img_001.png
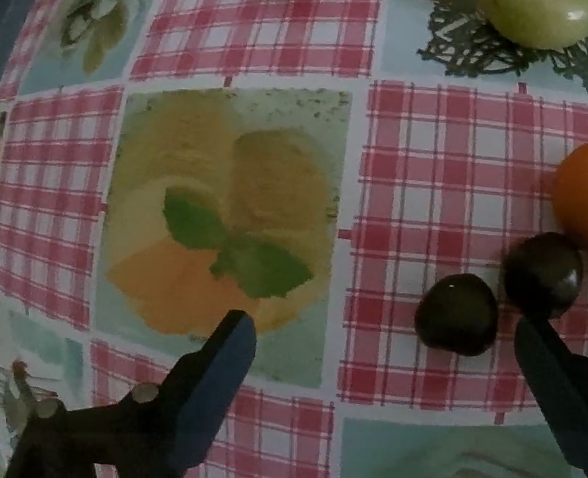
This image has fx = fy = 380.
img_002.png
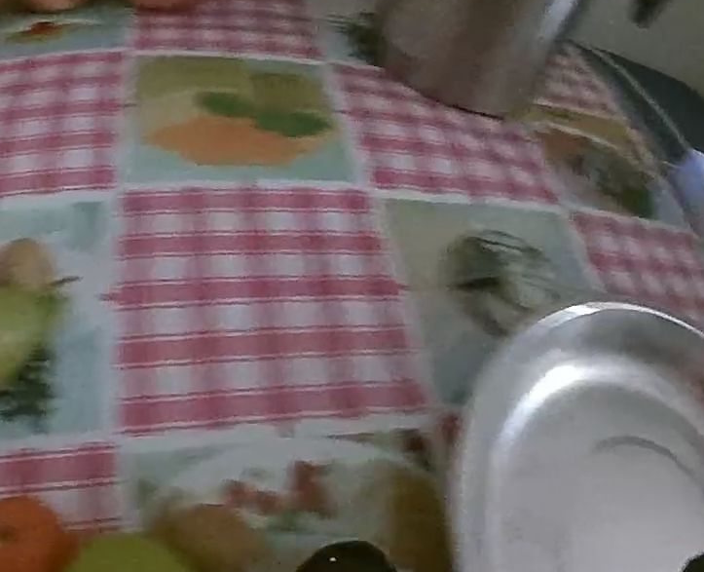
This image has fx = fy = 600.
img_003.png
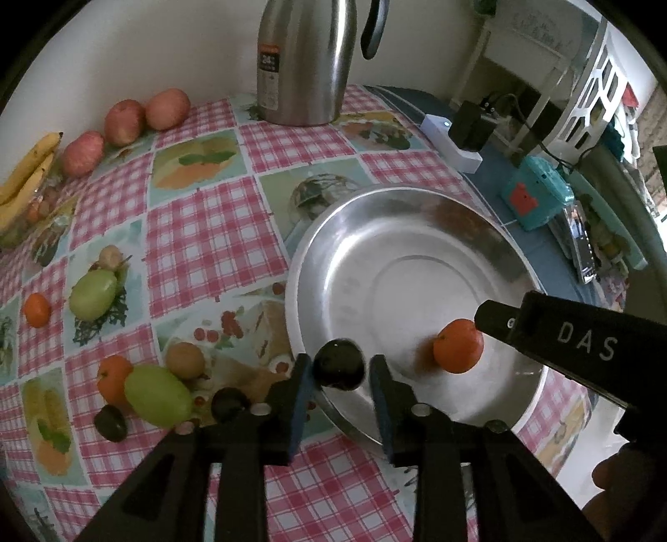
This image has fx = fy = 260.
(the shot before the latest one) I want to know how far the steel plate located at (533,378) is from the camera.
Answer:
9.6 in
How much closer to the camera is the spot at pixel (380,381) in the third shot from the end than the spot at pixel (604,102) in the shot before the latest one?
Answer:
13.0 in
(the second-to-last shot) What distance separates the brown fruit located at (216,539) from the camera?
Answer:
6.5 in
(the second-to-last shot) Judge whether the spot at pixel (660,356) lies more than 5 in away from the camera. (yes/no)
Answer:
yes
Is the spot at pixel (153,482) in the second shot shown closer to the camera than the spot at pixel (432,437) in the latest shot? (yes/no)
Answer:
no
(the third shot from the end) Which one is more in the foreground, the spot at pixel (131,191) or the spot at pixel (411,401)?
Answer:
the spot at pixel (411,401)
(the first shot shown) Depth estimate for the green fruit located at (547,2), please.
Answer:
3.6 in
